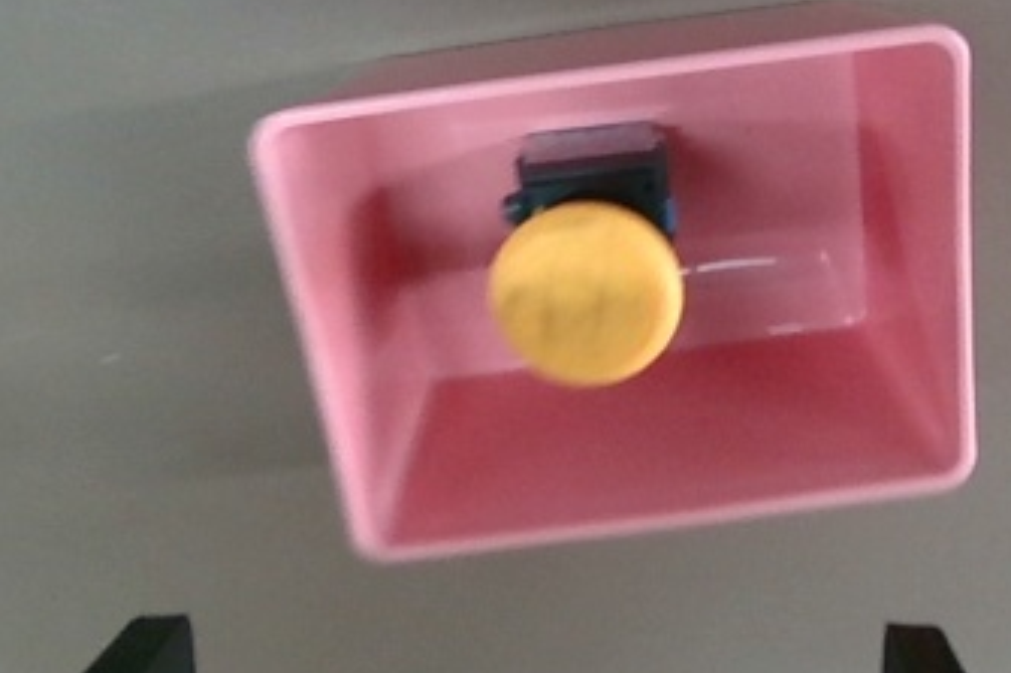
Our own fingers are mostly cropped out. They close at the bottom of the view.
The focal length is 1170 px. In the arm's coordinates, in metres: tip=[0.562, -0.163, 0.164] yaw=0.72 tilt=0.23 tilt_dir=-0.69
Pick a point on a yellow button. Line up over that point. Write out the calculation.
Yellow button: at (590, 291)
Going straight down, the gripper lands at: (553, 382)
Error right in the picture ≈ 0.008 m
Error up in the picture ≈ 0.021 m
Picture right, in the arm's axes = (cos(yaw), sin(yaw)) = (cos(0.72), sin(0.72)) = (0.752, 0.659)
Picture up, in the arm's axes = (-sin(yaw), cos(yaw)) = (-0.659, 0.752)
Move = error right × picture right + error up × picture up = 0.008 × (0.752, 0.659) + 0.021 × (-0.659, 0.752) = (-0.008, 0.021) m
New position = tip + move = (0.562, -0.163) + (-0.008, 0.021) = (0.554, -0.142) m
Length of the move = √((-0.008)² + 0.021²) = 0.022 m
Lined up before the move (within 0.02 m)? 0.022 ≥ 0.02, so no
